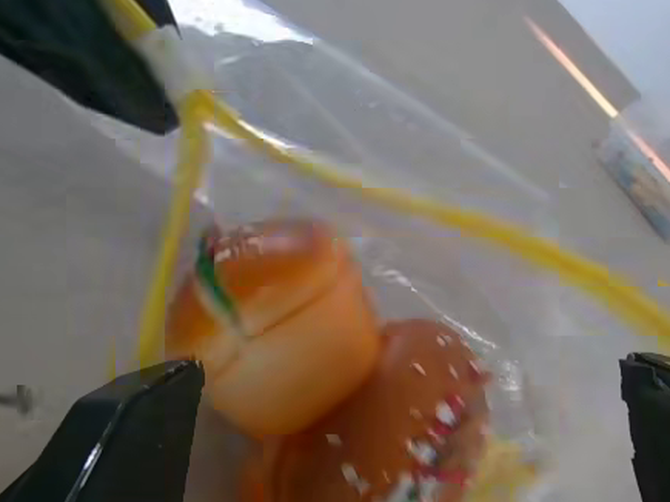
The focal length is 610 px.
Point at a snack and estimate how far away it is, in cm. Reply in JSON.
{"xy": [271, 310], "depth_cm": 13.0}
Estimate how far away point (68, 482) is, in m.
0.06
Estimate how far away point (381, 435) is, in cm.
13.4
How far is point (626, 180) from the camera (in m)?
0.40
